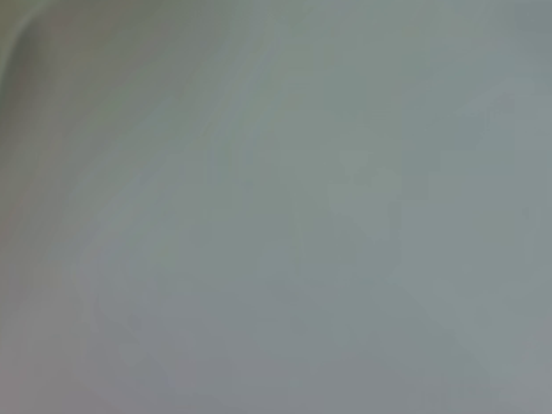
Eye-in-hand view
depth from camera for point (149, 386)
approx. 214 mm

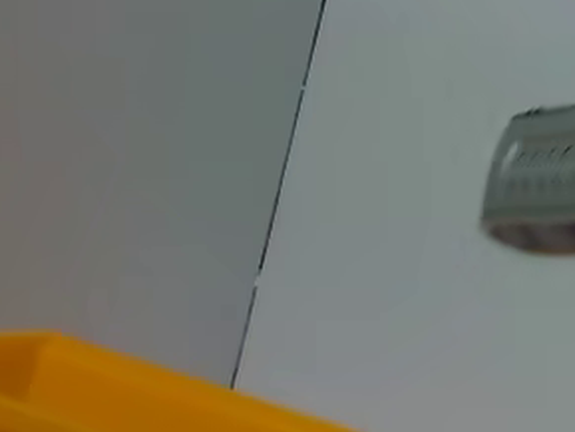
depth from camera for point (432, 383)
approx. 892 mm

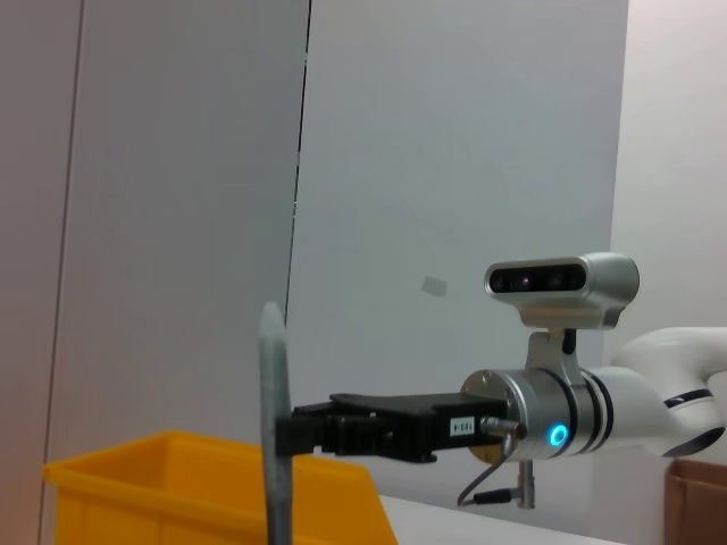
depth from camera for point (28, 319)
approx. 519 mm

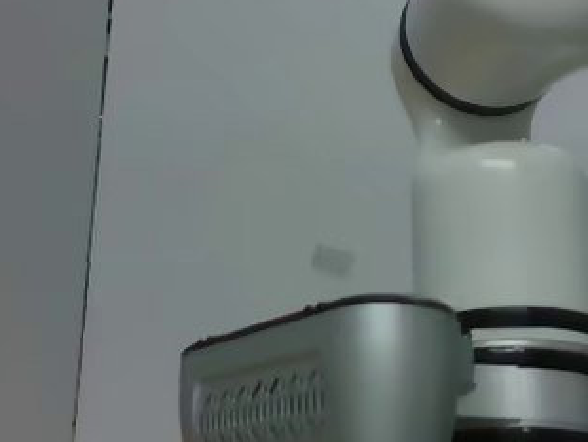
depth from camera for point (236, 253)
approx. 905 mm

